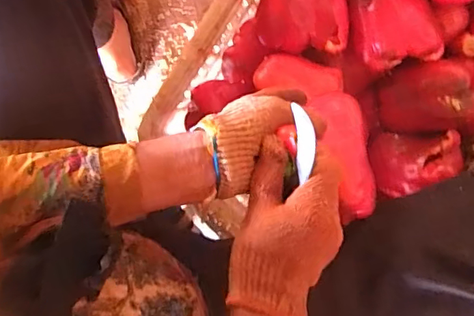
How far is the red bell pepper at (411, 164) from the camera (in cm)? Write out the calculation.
Edge pixels: (370, 164), (464, 164)
Real size ≈ 10.9 cm
Size in pixels = 464 − 370 = 94 px
Focal length ≈ 490 px
Depth = focal length × real size ÷ size in pixels = 490 × 10.9 ÷ 94 = 56.8 cm
